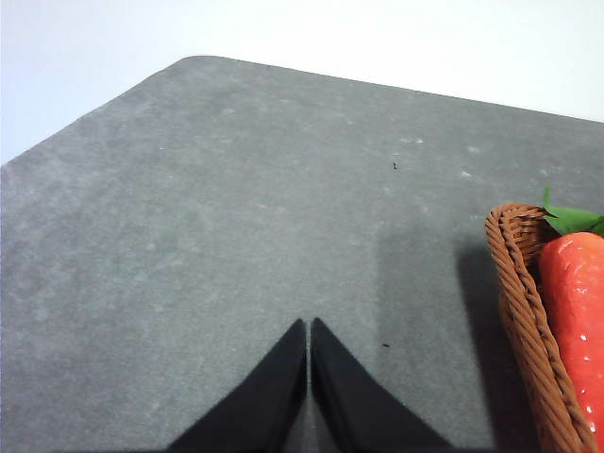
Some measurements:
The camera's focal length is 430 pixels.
| 3D dist the spot at (x=77, y=147) to the basket at pixel (x=525, y=311) | 41 centimetres. |
| the spot at (x=77, y=147) farther than the basket at pixel (x=525, y=311) by | 21 centimetres. |
| measured depth of the spot at (x=213, y=238) | 34 centimetres. |
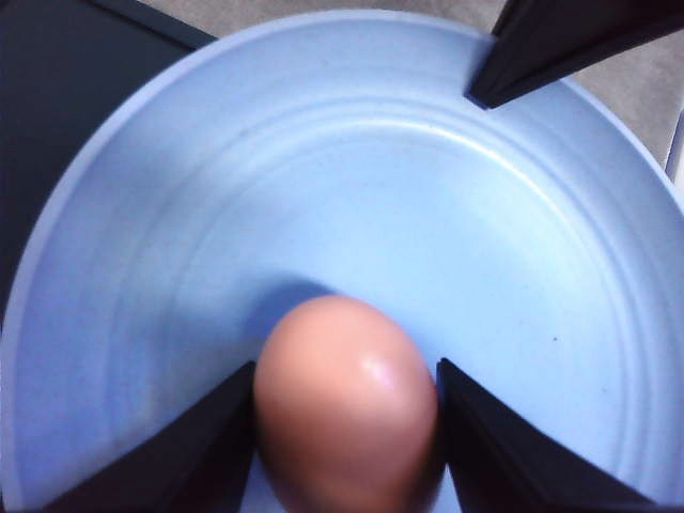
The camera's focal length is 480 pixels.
| 3D dist the spot at (x=292, y=317) to the spot at (x=218, y=449) | 3 centimetres. |
| the spot at (x=576, y=188) farther than the egg at pixel (x=348, y=400) by | 7 centimetres. |
| measured depth of the spot at (x=218, y=449) | 9 centimetres. |
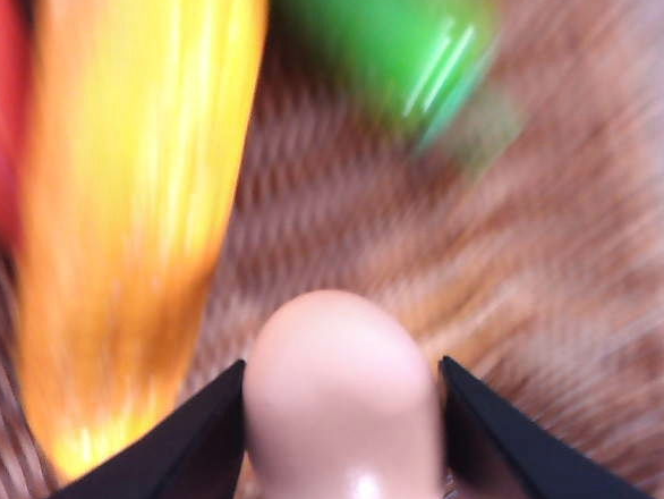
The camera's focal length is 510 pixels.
| 3D dist the egg at pixel (x=343, y=406) to the spot at (x=235, y=455) | 3 centimetres. |
| the spot at (x=498, y=346) farther than the spot at (x=396, y=50) by | 6 centimetres. |
| measured depth of the egg at pixel (x=343, y=406) | 10 centimetres. |
